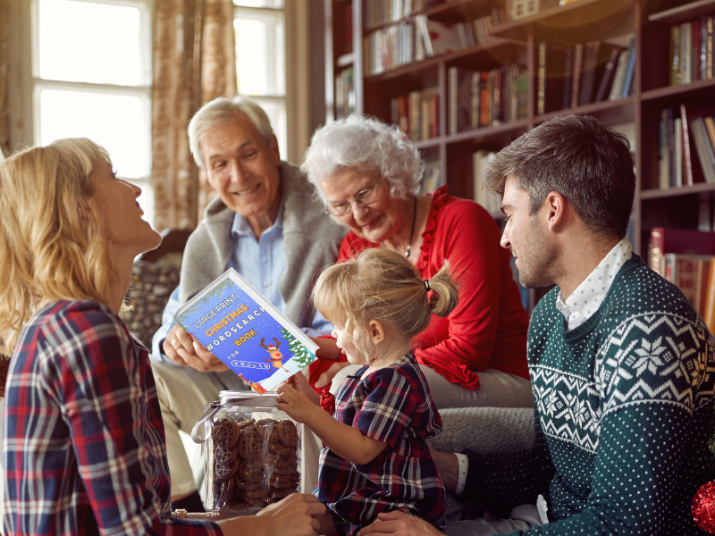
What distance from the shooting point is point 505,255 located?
6.64 ft

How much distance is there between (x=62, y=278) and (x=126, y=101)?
115 inches

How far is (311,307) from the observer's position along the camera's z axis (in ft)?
7.38

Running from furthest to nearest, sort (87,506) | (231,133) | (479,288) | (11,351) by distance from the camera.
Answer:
(231,133) > (479,288) > (11,351) > (87,506)

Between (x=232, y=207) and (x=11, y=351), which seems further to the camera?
(x=232, y=207)

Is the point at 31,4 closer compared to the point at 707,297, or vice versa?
the point at 707,297

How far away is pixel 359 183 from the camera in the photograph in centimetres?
199

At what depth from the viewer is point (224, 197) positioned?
2.34 meters

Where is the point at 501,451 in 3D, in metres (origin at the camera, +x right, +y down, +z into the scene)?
(0.32, 0.41, 1.63)

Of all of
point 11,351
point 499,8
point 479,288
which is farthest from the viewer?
point 499,8

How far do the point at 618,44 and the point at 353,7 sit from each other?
1.42 m

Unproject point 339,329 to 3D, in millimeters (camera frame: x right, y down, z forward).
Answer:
(-37, 122, 1439)

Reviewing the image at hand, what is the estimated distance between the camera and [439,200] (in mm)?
2044

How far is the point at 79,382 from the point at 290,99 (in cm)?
336

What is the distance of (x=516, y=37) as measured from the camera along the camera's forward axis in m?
3.02

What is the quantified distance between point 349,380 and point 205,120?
3.92ft

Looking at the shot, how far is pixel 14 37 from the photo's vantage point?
337cm

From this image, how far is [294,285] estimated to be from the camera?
2.27m

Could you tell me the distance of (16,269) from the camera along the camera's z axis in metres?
1.03

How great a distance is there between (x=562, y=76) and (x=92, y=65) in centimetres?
229

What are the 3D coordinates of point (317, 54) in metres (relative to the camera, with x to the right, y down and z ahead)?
(-0.23, -1.23, 4.15)

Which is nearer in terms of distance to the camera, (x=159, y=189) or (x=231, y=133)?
(x=231, y=133)

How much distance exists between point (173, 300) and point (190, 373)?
1.07 ft
